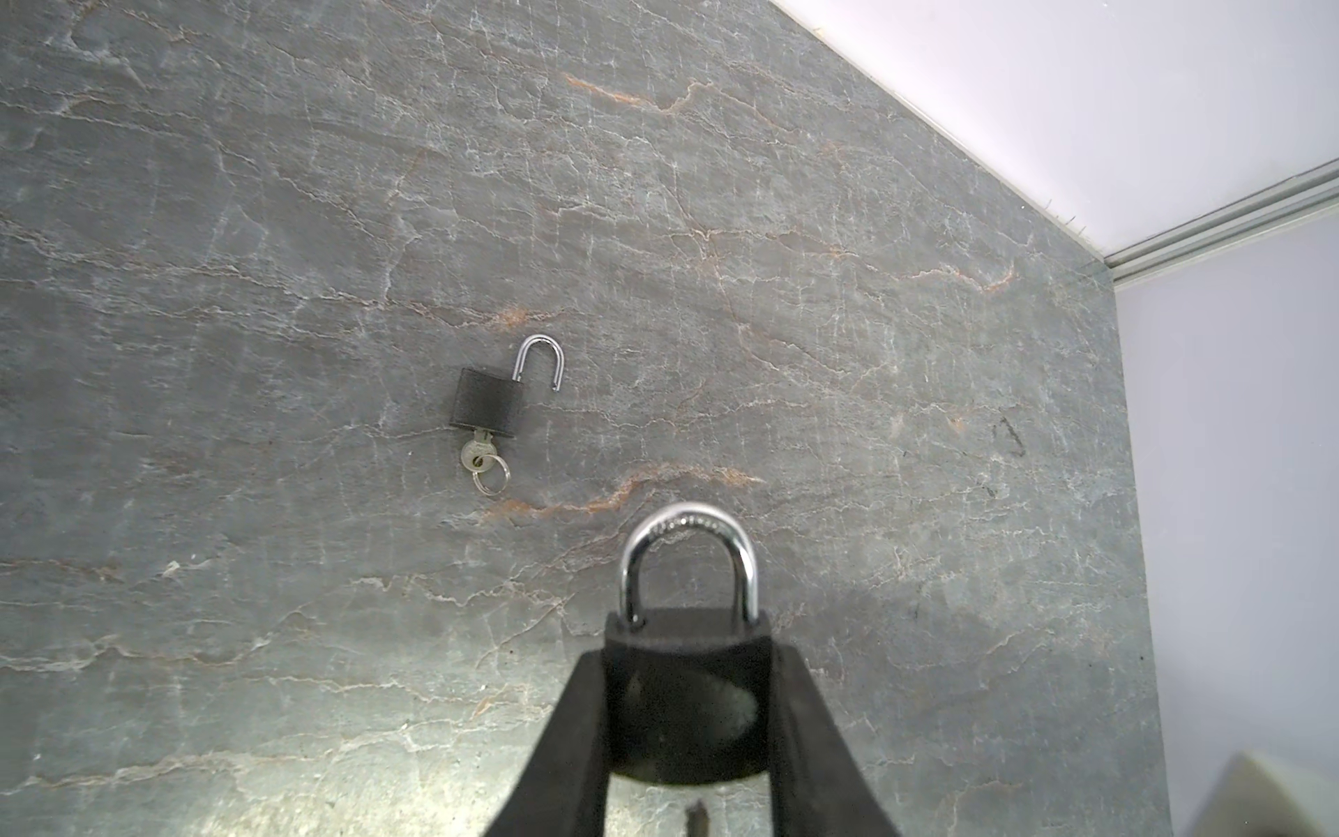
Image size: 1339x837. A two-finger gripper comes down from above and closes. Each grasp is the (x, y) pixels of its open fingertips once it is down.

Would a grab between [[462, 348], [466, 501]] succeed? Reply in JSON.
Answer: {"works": true}

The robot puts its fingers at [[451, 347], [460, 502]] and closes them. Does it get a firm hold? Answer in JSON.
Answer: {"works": false, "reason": "slips"}

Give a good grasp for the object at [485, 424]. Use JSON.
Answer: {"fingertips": [[428, 417], [535, 430]]}

